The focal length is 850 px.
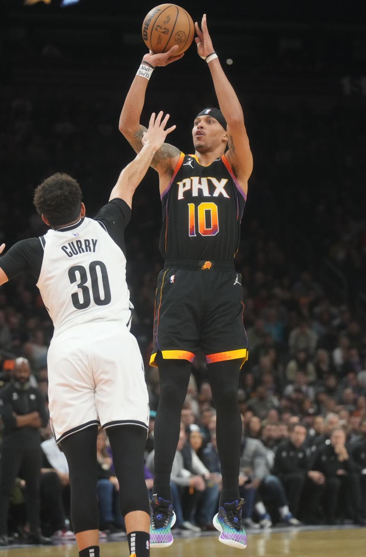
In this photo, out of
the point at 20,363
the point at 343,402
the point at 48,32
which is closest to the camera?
the point at 20,363

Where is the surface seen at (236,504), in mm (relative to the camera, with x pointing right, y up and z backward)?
(389, -1641, -6191)

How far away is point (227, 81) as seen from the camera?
6.25m

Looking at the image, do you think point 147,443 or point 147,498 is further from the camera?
point 147,443

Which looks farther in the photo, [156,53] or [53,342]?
[156,53]

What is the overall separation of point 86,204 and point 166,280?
13259mm

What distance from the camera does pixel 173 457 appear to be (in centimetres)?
612

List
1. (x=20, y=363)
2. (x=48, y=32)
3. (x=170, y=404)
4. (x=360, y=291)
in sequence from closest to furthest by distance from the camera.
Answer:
1. (x=170, y=404)
2. (x=20, y=363)
3. (x=360, y=291)
4. (x=48, y=32)

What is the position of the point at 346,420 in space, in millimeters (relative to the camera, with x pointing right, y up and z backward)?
(2772, -2398, -14430)

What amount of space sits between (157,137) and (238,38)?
1859 cm

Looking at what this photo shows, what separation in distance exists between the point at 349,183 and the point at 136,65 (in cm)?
621

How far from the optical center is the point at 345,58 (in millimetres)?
23625

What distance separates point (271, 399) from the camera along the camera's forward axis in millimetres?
14742

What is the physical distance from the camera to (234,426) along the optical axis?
618 centimetres

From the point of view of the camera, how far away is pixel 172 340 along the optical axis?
608cm

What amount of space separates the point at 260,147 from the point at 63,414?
17.8m

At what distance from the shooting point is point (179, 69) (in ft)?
72.6

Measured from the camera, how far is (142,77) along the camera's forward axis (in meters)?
6.28

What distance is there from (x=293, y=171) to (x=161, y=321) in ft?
53.8

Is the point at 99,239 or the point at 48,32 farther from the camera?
the point at 48,32

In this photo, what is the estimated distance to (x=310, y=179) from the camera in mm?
22062

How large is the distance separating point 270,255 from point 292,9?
6.49 metres

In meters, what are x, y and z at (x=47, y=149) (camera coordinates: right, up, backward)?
(-3.23, 3.07, -20.31)
